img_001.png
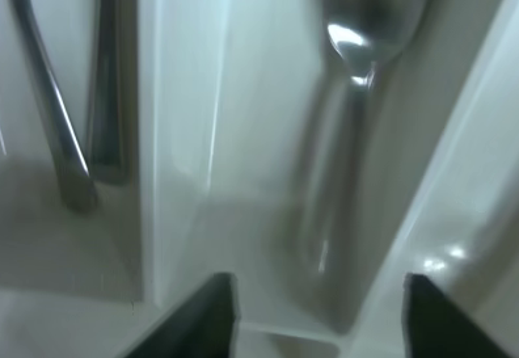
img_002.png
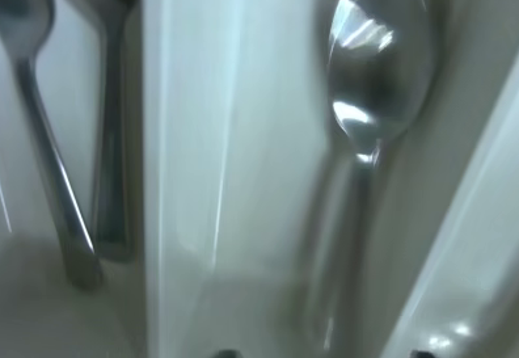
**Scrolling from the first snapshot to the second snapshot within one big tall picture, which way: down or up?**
up

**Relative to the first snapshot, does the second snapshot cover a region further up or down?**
up

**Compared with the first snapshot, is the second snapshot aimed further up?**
yes

